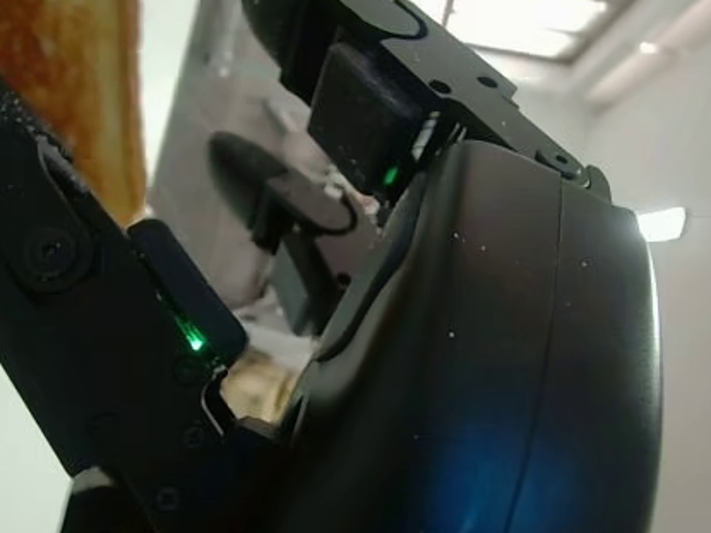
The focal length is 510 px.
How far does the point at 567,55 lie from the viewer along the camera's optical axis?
170.87 inches

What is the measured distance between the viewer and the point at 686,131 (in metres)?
3.676

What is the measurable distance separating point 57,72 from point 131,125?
0.063 feet

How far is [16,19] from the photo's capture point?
102mm

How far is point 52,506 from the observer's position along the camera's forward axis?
19.74 inches

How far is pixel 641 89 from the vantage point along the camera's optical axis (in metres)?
4.033

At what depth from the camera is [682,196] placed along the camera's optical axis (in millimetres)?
3596

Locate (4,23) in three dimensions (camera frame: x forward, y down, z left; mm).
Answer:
(102, -53, 76)

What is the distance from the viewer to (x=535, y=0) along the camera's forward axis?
152.92 inches

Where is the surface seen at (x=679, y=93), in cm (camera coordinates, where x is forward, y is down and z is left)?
(376.9, -118.2, -219.0)

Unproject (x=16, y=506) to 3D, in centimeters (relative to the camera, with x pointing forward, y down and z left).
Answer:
(43.5, 21.9, 30.7)

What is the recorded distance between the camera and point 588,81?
428.9 cm

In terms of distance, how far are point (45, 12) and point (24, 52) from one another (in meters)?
0.010

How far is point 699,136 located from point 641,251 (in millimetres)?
4209

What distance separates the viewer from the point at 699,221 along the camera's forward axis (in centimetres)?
346.1
